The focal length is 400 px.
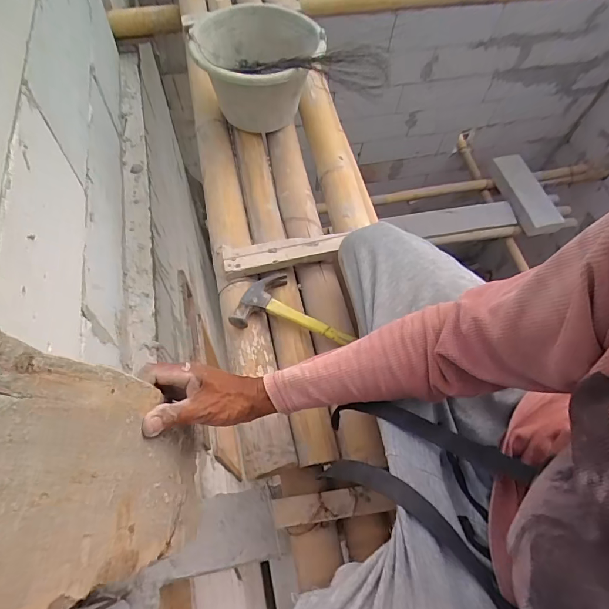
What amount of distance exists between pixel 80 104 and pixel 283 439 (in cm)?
69.0

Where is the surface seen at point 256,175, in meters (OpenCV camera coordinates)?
(-0.096, -0.257, 0.785)

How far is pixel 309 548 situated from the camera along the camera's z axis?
1.811 feet

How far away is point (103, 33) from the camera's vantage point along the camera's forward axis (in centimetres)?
98.4

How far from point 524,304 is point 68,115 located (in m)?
0.721

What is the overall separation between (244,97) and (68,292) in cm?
45.2

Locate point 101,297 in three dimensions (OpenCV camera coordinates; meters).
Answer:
(-0.339, -0.012, 0.655)

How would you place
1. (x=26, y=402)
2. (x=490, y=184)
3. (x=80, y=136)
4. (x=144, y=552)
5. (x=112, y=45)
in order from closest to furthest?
(x=26, y=402), (x=144, y=552), (x=80, y=136), (x=112, y=45), (x=490, y=184)

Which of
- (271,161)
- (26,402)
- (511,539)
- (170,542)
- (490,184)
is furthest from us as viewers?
(490,184)

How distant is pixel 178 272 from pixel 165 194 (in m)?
0.500

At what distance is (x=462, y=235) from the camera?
2295 mm

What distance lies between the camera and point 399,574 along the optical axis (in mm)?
314

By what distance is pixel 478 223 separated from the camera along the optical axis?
2.470m

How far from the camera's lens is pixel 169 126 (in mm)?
2013

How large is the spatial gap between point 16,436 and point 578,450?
343 mm

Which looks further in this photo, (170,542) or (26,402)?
(170,542)

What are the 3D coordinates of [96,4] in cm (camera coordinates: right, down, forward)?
(-51.9, -74.5, 95.8)

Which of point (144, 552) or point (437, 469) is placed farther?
point (437, 469)

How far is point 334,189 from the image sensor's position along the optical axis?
741 millimetres

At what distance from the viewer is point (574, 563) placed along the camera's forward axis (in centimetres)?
24.1

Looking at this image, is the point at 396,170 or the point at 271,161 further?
the point at 396,170

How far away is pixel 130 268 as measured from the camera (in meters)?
0.834

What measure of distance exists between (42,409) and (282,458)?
0.373 metres
